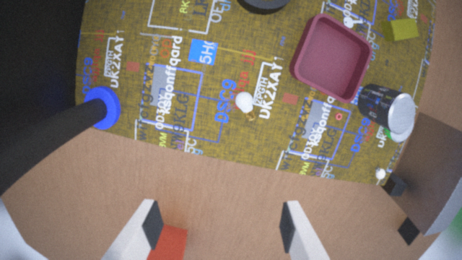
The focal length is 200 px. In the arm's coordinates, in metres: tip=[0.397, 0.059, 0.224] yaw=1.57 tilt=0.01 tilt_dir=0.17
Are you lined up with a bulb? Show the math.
Bulb: at (245, 105)
Spot straight below the gripper: (229, 108)
Gap right in the image ~ 0.028 m
Gap up in the image ~ 0.013 m
Image right, in the arm's axes = (cos(yaw), sin(yaw)) = (cos(1.57), sin(1.57)) = (0.001, 1.000)
Image up, in the arm's axes = (-sin(yaw), cos(yaw)) = (-1.000, 0.001)
Move = gap right * image right + gap up * image up = 0.028 * (0.001, 1.000) + 0.013 * (-1.000, 0.001) = (-0.013, 0.028) m
New position = tip + move = (0.397, 0.059) + (-0.013, 0.028) = (0.384, 0.087) m
Length of the move = sqrt((-0.013)**2 + 0.028**2) = 0.031 m
Lined up (within 0.02 m)? 0.031 >= 0.02, so no
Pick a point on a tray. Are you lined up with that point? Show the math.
Tray: at (330, 58)
Spot straight below the gripper: (229, 108)
Gap right in the image ~ 0.192 m
Gap up in the image ~ 0.100 m
Image right, in the arm's axes = (cos(yaw), sin(yaw)) = (cos(1.57), sin(1.57)) = (0.001, 1.000)
Image up, in the arm's axes = (-sin(yaw), cos(yaw)) = (-1.000, 0.001)
Move = gap right * image right + gap up * image up = 0.192 * (0.001, 1.000) + 0.100 * (-1.000, 0.001) = (-0.100, 0.192) m
New position = tip + move = (0.397, 0.059) + (-0.100, 0.192) = (0.297, 0.251) m
Length of the move = sqrt((-0.100)**2 + 0.192**2) = 0.216 m
Lined up (within 0.02 m)? 0.216 >= 0.02, so no
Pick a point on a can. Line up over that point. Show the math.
Can: at (387, 107)
Spot straight below the gripper: (229, 108)
Gap right in the image ~ 0.263 m
Gap up in the image ~ 0.030 m
Image right, in the arm's axes = (cos(yaw), sin(yaw)) = (cos(1.57), sin(1.57)) = (0.001, 1.000)
Image up, in the arm's axes = (-sin(yaw), cos(yaw)) = (-1.000, 0.001)
Move = gap right * image right + gap up * image up = 0.263 * (0.001, 1.000) + 0.030 * (-1.000, 0.001) = (-0.030, 0.263) m
New position = tip + move = (0.397, 0.059) + (-0.030, 0.263) = (0.367, 0.322) m
Length of the move = sqrt((-0.030)**2 + 0.263**2) = 0.265 m
Lined up before the move (within 0.02 m)? 0.265 >= 0.02, so no
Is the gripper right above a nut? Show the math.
Nut: at (336, 115)
Spot straight below the gripper: (229, 108)
Gap right in the image ~ 0.214 m
Gap up in the image ~ -0.011 m
Image right, in the arm's axes = (cos(yaw), sin(yaw)) = (cos(1.57), sin(1.57)) = (0.001, 1.000)
Image up, in the arm's axes = (-sin(yaw), cos(yaw)) = (-1.000, 0.001)
Move = gap right * image right + gap up * image up = 0.214 * (0.001, 1.000) + (-0.011) * (-1.000, 0.001) = (0.011, 0.214) m
New position = tip + move = (0.397, 0.059) + (0.011, 0.214) = (0.408, 0.273) m
Length of the move = sqrt(0.011**2 + 0.214**2) = 0.214 m
Lined up (within 0.02 m)? 0.214 >= 0.02, so no
